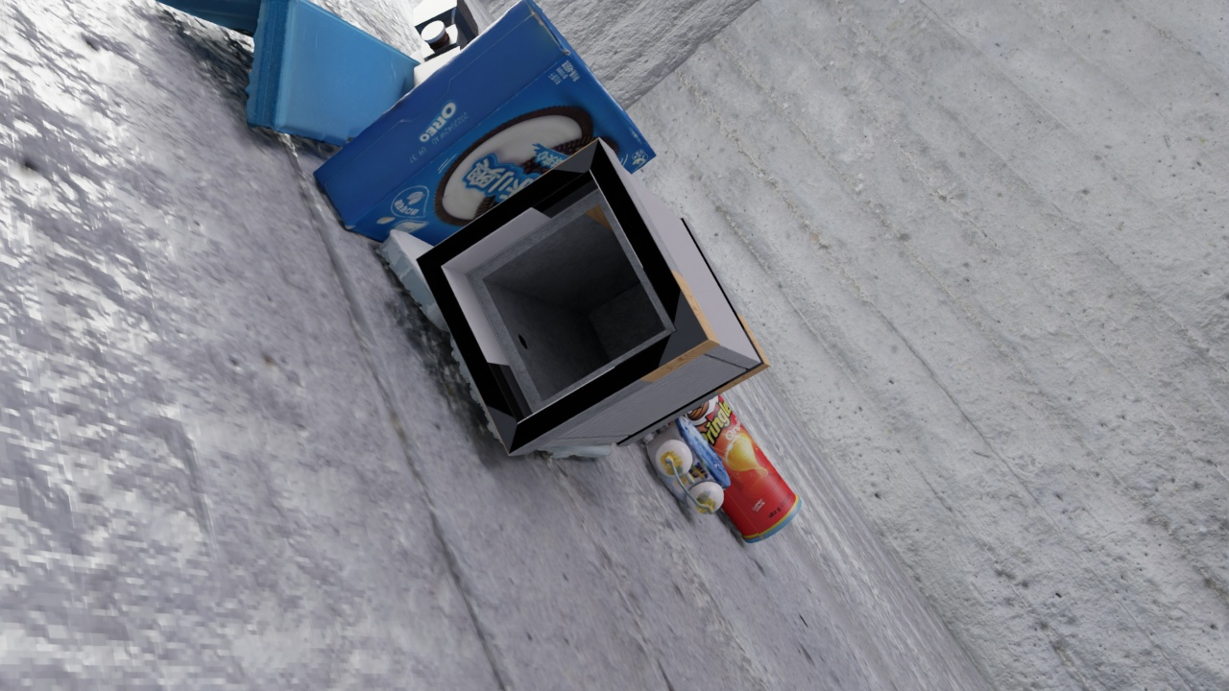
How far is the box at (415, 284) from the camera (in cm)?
68.1
